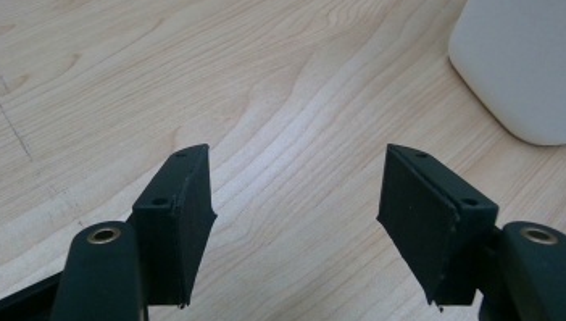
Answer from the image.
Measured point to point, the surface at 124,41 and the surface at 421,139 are 8.0 inches apart.
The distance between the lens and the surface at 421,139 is 8.1 inches.
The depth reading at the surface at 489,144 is 8.1 inches.
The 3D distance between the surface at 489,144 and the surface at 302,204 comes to 4.7 inches.
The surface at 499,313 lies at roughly 2.8 inches from the camera.
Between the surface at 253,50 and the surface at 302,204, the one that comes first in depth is the surface at 302,204.
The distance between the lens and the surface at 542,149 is 8.2 inches.
